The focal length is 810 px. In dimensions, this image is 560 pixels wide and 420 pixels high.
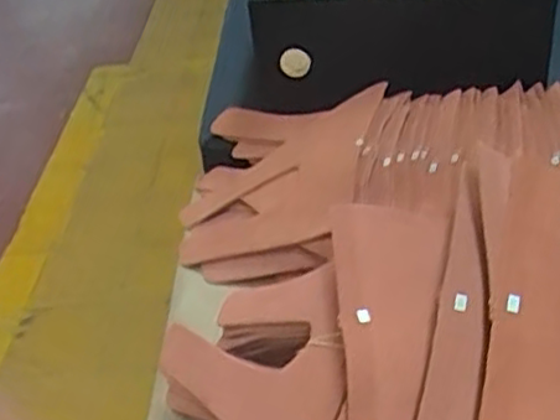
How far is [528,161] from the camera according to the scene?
0.40 m

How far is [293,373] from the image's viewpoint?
0.43 m

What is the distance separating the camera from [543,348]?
350mm

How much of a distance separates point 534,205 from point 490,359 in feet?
0.26

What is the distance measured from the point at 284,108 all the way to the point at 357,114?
0.08 meters

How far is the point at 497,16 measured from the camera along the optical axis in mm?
636

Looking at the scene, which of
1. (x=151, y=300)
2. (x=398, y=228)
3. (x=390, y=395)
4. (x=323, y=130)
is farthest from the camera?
(x=151, y=300)

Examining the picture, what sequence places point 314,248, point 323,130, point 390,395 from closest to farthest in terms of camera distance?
point 390,395 → point 314,248 → point 323,130

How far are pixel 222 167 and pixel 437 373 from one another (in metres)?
0.38

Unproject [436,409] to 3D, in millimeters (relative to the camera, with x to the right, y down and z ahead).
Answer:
(71, 90, 359)

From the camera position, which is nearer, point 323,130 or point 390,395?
point 390,395

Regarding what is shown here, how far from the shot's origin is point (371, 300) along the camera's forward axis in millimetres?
395

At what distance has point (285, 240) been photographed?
59.7cm

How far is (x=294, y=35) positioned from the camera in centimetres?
66.8

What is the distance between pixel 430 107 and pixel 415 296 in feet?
0.97

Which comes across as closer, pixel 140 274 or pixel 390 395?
pixel 390 395

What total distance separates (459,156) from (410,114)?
6.4 centimetres

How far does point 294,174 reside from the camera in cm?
62.7

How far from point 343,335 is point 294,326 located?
0.07 meters

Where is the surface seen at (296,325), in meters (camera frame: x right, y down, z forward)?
(0.010, 0.065, 0.457)

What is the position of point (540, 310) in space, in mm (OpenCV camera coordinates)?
(116, 45, 355)

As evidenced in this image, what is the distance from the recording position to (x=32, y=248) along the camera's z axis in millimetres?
2123

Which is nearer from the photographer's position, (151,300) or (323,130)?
(323,130)
